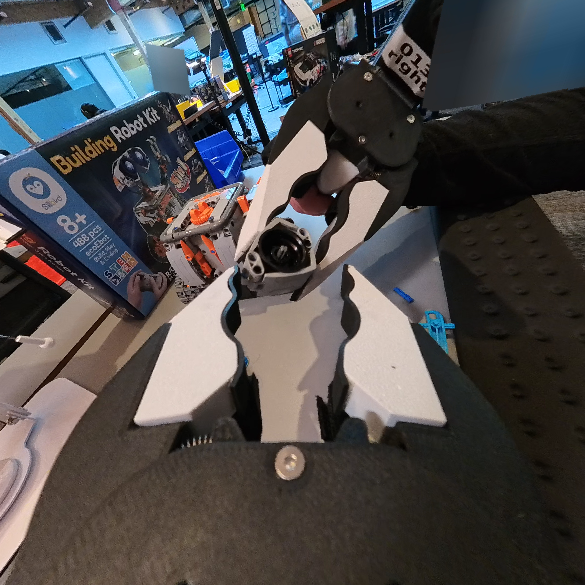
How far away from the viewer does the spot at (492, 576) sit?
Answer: 3.7 cm.
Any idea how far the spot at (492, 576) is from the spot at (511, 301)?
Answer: 22.3 cm.
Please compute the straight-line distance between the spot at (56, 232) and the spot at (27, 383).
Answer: 25.7 cm.
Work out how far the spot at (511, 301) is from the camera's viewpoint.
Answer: 19.9 cm.
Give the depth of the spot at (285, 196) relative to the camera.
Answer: 15.7 cm.
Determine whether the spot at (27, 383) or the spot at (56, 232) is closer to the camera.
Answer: The spot at (56, 232).
